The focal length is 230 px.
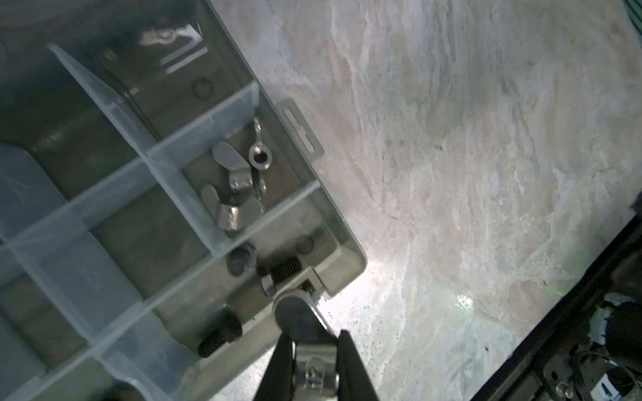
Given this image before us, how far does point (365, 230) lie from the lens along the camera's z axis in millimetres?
215

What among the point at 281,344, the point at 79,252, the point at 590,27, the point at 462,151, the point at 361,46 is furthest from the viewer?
the point at 590,27

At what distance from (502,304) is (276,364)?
0.276m

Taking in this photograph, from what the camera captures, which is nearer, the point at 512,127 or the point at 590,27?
the point at 512,127

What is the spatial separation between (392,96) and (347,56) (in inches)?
2.09

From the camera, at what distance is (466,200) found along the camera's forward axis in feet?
0.789

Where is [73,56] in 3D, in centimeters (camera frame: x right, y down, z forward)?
(-13.2, -7.2, 12.1)

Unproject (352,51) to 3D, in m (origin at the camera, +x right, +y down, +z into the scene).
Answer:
(0.027, -0.123, 0.212)

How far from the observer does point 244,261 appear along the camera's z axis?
0.156m

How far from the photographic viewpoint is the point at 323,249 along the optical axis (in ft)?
0.664

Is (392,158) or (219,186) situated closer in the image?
(219,186)

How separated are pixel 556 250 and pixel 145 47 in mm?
423

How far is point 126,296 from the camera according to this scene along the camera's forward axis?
153 millimetres

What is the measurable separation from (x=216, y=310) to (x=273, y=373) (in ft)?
0.443

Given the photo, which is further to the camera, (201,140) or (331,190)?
(331,190)

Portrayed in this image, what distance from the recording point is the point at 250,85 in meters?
0.135

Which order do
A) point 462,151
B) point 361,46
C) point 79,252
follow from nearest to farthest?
point 79,252 < point 361,46 < point 462,151

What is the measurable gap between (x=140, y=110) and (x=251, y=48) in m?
0.095

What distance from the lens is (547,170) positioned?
0.265 m

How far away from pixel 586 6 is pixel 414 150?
26.4cm

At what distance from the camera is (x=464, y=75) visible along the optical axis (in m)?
0.240

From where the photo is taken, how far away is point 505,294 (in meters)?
0.251

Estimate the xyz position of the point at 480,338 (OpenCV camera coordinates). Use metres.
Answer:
(0.163, 0.133, 0.244)
